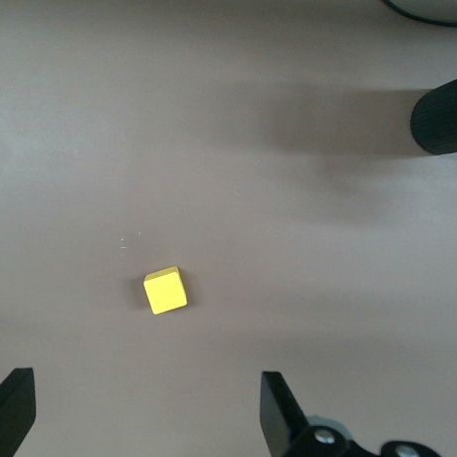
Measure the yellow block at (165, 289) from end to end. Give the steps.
Physical size ≈ 5.6 cm
Edges: (159, 270), (171, 308)
Size in pixels = √((171 - 159)² + (308 - 270)²) = 40 px
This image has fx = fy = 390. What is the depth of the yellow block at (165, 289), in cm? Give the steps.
Distance from the camera = focal length · physical size / size in pixels = 390 · 5.6 / 40 = 54.6 cm
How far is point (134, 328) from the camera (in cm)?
59.1
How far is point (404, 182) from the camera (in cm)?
56.7
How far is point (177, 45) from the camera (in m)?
0.543
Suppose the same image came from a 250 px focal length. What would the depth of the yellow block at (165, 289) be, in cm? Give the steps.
Distance from the camera = focal length · physical size / size in pixels = 250 · 5.6 / 40 = 35.0 cm
